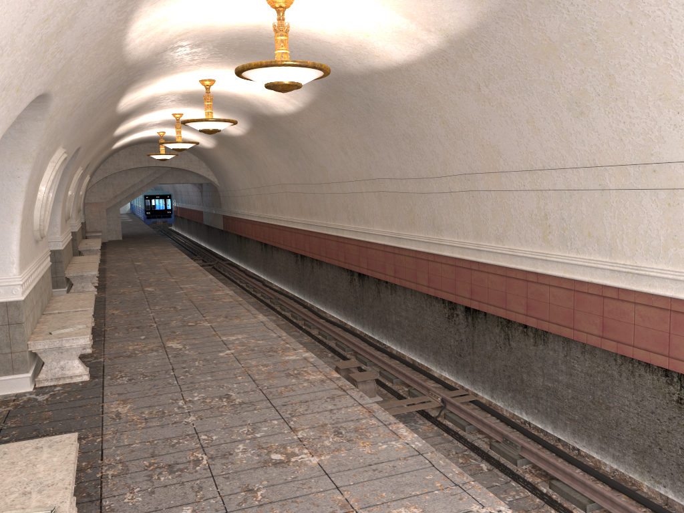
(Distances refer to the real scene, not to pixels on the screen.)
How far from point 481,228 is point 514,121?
5.97 feet

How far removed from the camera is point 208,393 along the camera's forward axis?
19.7 feet

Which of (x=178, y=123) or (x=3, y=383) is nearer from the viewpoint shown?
(x=3, y=383)

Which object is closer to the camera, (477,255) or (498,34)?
(498,34)

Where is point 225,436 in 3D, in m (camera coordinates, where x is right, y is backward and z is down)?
(-0.97, -4.95, 1.50)

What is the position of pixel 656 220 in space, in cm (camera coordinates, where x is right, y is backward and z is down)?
(287, -539, -33)

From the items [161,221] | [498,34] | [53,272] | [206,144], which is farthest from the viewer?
[161,221]

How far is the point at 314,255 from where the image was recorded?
1468 centimetres

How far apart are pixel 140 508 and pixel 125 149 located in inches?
861

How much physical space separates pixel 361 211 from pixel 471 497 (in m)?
8.24

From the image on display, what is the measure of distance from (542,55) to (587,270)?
2.27m

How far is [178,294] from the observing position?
11.9m

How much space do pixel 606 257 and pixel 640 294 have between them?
0.52 meters

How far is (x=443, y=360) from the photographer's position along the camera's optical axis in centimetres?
940

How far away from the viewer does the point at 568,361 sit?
680 cm

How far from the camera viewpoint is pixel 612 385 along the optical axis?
6.21 m

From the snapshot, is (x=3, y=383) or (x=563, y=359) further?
(x=563, y=359)

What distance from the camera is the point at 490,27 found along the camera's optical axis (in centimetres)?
562

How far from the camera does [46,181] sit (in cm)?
708

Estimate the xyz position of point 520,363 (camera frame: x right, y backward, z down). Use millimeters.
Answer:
(2294, -7605, 1376)

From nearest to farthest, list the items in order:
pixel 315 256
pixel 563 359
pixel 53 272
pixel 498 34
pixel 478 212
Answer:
pixel 498 34, pixel 563 359, pixel 478 212, pixel 53 272, pixel 315 256

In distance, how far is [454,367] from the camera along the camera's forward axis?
29.9 feet

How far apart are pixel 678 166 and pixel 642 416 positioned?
2.51m
